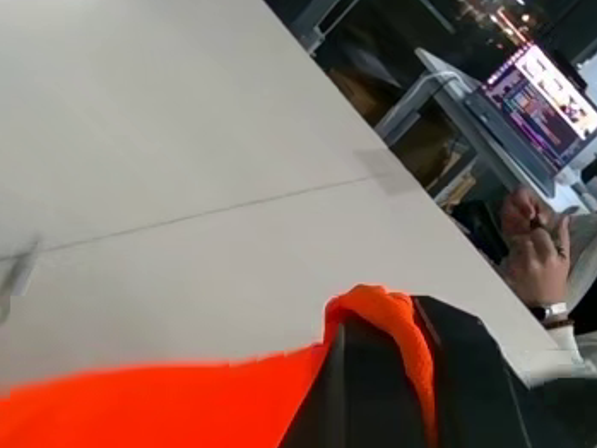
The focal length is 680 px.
I want to know how far pixel (x=151, y=93) is from the camera. -> 446 millimetres
Determine the distance from pixel (x=259, y=245) to pixel (x=479, y=103). -> 1240 millimetres
Where along the depth axis is pixel (x=72, y=248), counting from the camera? -> 298 millimetres
How far into the scene is pixel (x=479, y=103), counting from the camera? -> 1530 millimetres
the camera and pixel (x=81, y=312) less than 130 millimetres apart? True or false? -> False
Work out how far pixel (x=510, y=262) is from pixel (x=455, y=344). -> 782 millimetres
